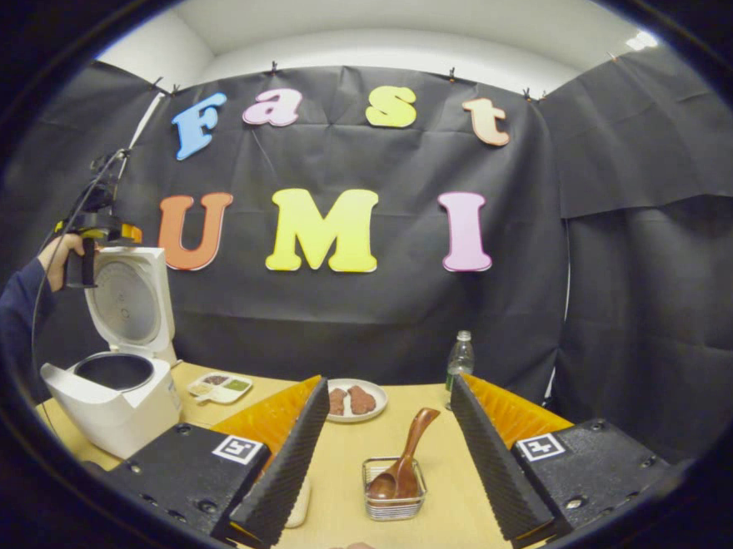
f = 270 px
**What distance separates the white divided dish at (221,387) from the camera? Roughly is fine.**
57 cm, roughly.

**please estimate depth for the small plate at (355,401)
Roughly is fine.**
Approximately 57 cm.

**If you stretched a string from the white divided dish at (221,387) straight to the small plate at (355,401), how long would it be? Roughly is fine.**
roughly 36 cm

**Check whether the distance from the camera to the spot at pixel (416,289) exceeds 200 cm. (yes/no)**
No.

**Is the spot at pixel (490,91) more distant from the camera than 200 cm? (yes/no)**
No.

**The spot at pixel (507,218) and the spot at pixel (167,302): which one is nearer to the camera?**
That would be the spot at pixel (167,302).

